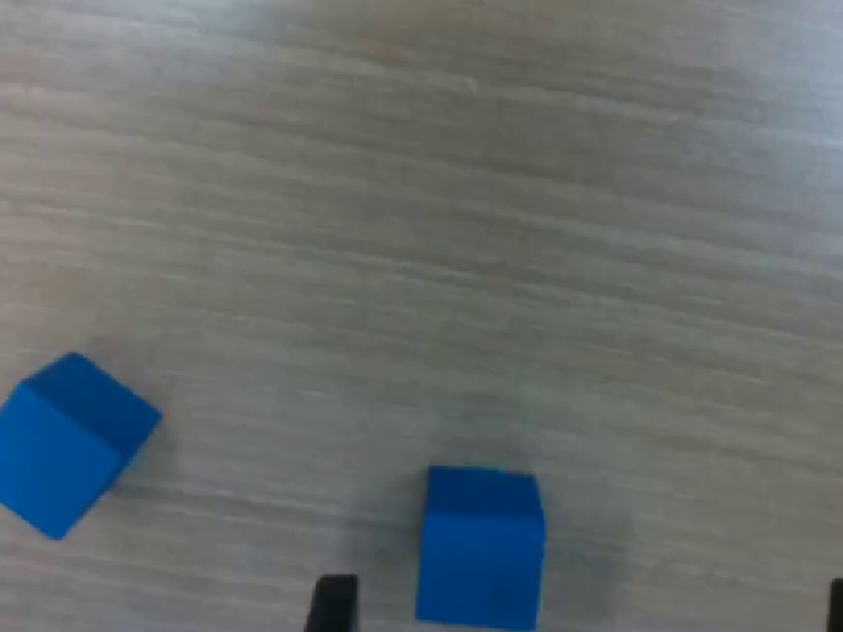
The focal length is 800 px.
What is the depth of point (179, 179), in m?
0.180
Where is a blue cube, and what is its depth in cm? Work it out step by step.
Pixel: (484, 516)
Endpoints: (423, 542), (543, 553)
Size in pixels = sqrt((543 - 423)^2 + (553 - 542)^2) = 121 px
Actual size: about 2.5 cm
Depth = focal length * actual size / size in pixels = 800 * 2.5 / 121 = 16.5 cm
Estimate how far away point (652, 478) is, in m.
0.192
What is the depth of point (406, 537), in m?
0.196
